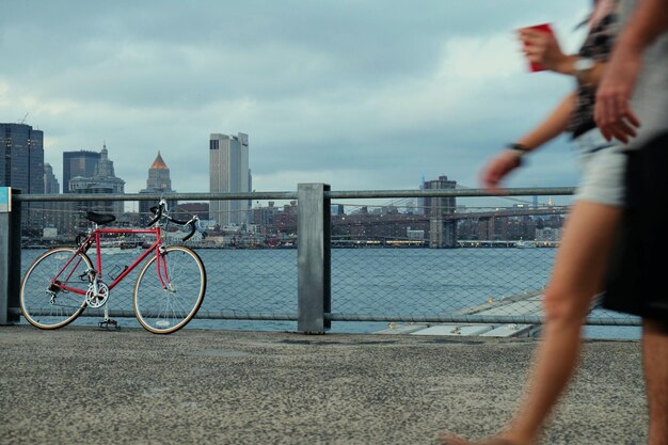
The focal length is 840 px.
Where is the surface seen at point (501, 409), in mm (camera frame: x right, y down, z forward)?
(725, 811, 3627)

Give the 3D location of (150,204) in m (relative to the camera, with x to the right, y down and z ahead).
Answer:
(-1.64, -0.16, 7.51)

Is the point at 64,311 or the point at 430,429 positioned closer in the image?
the point at 430,429

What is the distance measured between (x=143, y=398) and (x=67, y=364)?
1294 millimetres

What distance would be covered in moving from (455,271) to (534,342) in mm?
2115

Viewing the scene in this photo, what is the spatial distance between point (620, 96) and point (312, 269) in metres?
5.24

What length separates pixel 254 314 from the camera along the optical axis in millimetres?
7094

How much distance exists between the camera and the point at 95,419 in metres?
3.37

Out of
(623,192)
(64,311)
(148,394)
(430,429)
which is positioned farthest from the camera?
(64,311)

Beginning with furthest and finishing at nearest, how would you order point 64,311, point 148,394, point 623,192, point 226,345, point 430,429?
point 64,311 > point 226,345 > point 148,394 > point 430,429 > point 623,192

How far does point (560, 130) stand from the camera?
2271 mm

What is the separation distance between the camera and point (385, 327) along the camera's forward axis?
25.7m

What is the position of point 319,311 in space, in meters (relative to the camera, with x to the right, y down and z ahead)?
(-0.12, 0.73, 6.87)

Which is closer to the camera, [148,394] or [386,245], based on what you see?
[148,394]

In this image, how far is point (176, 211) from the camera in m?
7.48

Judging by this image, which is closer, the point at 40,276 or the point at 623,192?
the point at 623,192

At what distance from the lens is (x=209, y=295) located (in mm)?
7340

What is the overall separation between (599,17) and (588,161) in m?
0.37

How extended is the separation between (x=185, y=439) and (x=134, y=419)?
40cm

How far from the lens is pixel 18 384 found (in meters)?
4.20

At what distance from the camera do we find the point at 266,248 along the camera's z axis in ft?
25.9

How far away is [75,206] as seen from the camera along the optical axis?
799 cm

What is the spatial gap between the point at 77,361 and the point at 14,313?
2.87 metres
